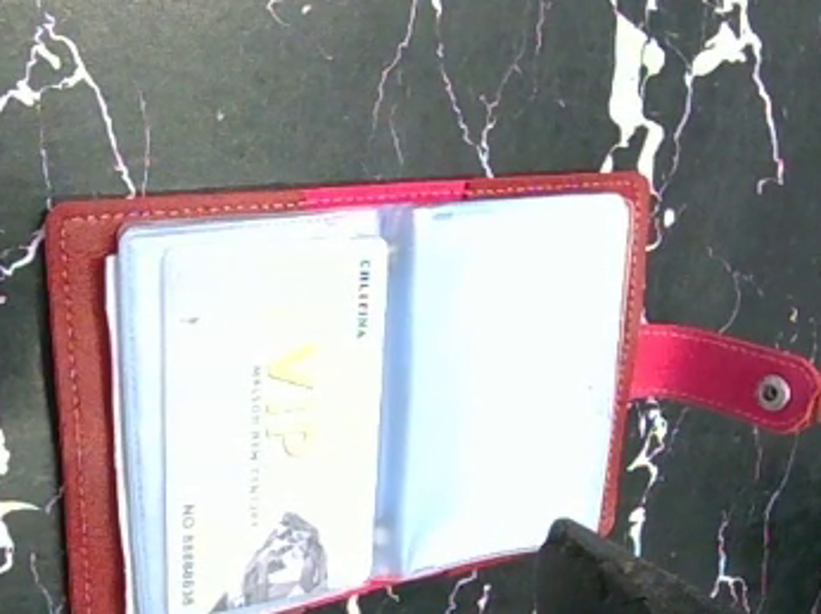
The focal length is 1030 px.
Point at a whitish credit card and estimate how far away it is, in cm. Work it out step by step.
Pixel: (274, 311)
Edge pixels: (276, 247), (276, 600)
Apparent size = 600 - 247 = 353 px
True size: about 8.4 cm
Depth = focal length * true size / apparent size = 1030 * 8.4 / 353 = 24.5 cm
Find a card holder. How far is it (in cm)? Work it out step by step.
Pixel: (435, 297)
Edge pixels: (425, 183), (450, 567)
Apparent size = sqrt((450 - 425)^2 + (567 - 183)^2) = 385 px
True size: about 9.8 cm
Depth = focal length * true size / apparent size = 1030 * 9.8 / 385 = 26.2 cm
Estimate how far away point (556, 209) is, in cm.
25.1
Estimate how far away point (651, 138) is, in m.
0.27
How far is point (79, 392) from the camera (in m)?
0.22
